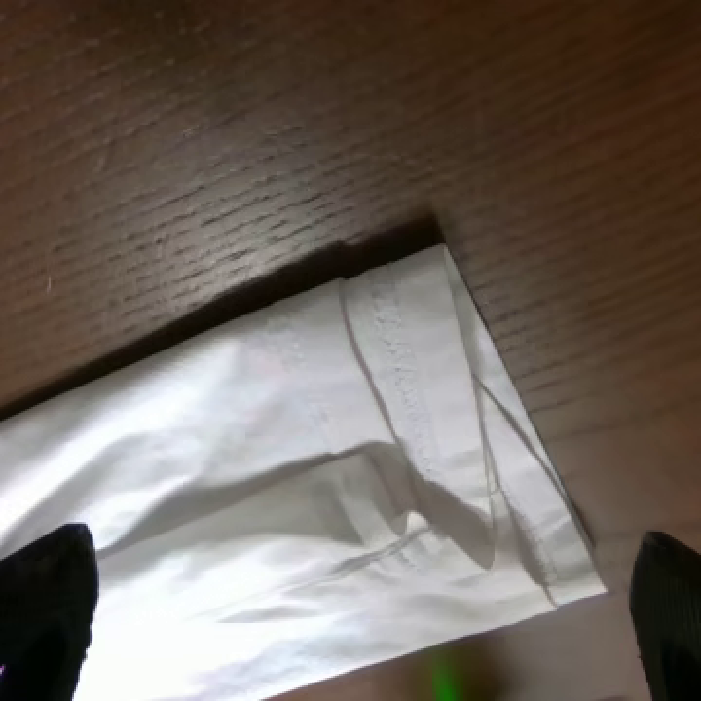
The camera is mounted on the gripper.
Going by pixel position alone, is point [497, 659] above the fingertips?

No.

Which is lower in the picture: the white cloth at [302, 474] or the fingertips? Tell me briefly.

The fingertips are lower in the picture.

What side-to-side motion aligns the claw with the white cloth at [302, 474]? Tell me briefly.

1.9 centimetres to the left, roughly.

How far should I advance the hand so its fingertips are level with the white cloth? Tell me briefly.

Still 8.7 centimetres.

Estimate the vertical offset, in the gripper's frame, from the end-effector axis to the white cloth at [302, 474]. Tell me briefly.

It's 4.4 centimetres down.

